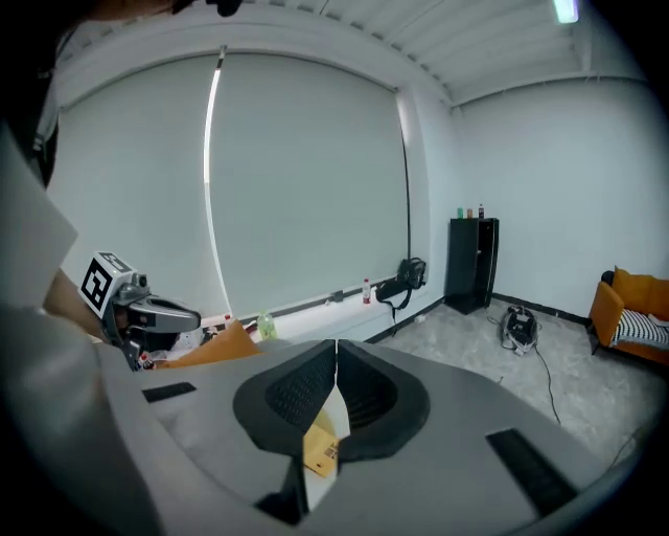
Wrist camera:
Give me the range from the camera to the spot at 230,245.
about 987 mm

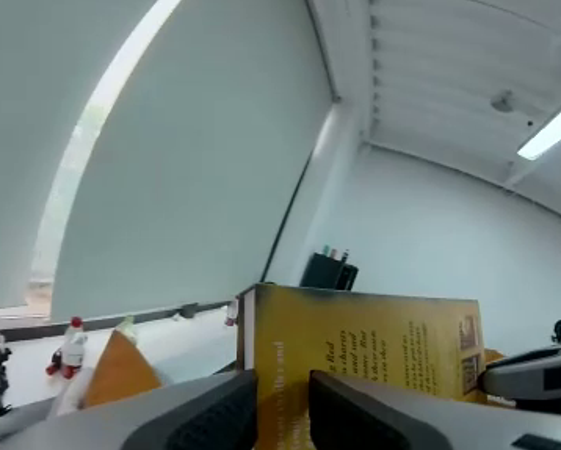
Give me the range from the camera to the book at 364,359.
about 106 mm

